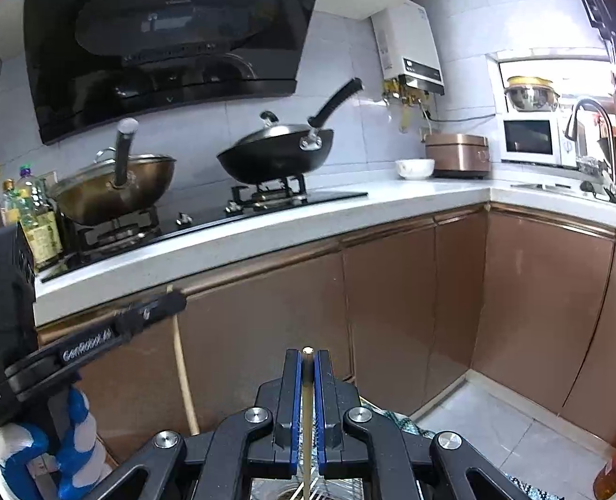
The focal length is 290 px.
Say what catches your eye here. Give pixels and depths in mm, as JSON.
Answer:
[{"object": "lidded pan", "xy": [113, 190], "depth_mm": 468}, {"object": "wok", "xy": [277, 157], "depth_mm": 652}]

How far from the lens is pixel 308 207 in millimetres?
562

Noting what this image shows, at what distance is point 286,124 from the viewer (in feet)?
2.18

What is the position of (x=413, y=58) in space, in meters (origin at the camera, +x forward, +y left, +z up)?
(1.083, -0.487, 0.923)

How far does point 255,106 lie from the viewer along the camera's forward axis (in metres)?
0.95

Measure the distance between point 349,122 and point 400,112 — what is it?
33.0cm

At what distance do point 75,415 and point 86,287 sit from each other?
27.8 centimetres

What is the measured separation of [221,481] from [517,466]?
1084mm

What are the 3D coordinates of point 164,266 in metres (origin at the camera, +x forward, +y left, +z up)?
(0.378, 0.205, -0.020)

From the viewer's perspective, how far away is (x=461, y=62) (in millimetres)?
1139

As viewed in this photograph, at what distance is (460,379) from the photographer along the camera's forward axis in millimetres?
959

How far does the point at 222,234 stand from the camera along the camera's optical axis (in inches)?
16.87

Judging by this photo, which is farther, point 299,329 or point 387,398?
point 387,398

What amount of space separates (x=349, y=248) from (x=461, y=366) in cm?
77.7

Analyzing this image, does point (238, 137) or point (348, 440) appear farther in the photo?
point (238, 137)

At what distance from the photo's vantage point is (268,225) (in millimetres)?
448

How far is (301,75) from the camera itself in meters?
1.01
